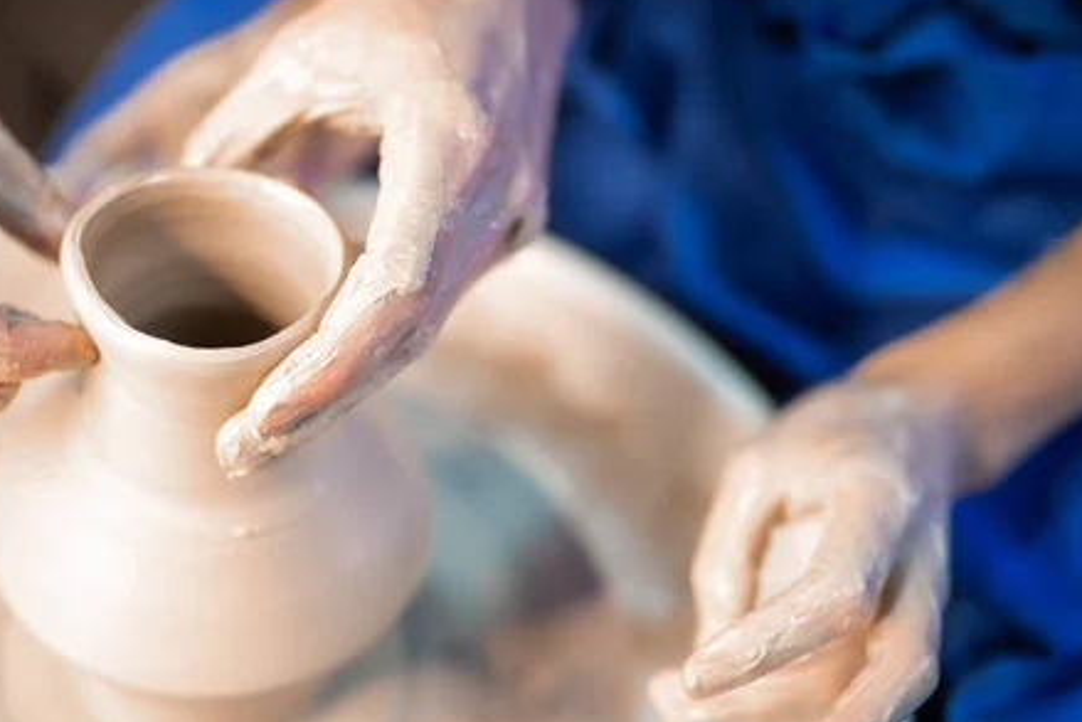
How much distance separates the camera from the vase rim located at (215, 183)? Use inches.
21.1
For this image, determine the depth of the clay vase located at (156, 471). Use inches.
21.1
depth of the point at (267, 287)
Use inches.
21.7
Say whether the point at (733, 523) is located less than 36 in from the camera that shot this. True or false?
true
Between the vase rim located at (215, 183) and the clay vase located at (156, 471), what's the distance? Use inches.
2.7
How far back from the lens is the point at (316, 370)? Use inches.
19.4
Report the point-to-point distance between the point at (733, 523) and the point at (595, 311). Use inches.
5.8
Along the viewing direction, how far away is the point at (595, 311)? Use inches.
27.7
